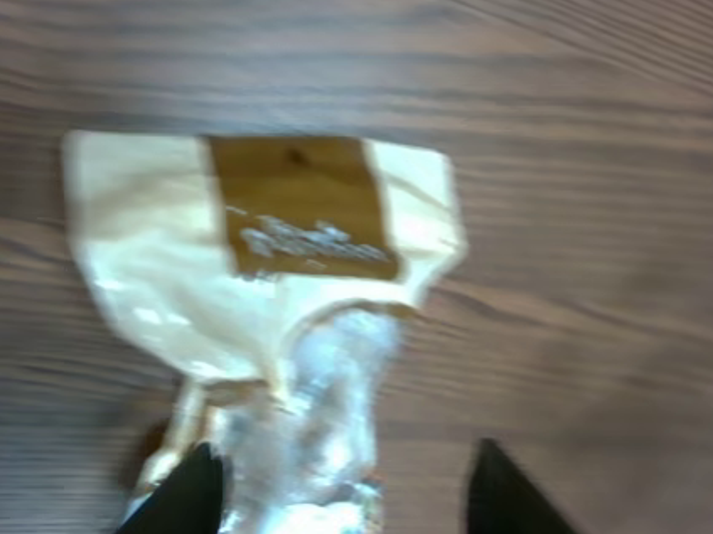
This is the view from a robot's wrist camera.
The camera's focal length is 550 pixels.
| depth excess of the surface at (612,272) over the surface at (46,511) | 3.5 inches |
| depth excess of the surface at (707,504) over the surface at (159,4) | 6.3 inches |
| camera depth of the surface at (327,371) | 8.2 inches |
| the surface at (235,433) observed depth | 8.7 inches |
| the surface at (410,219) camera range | 8.8 inches |
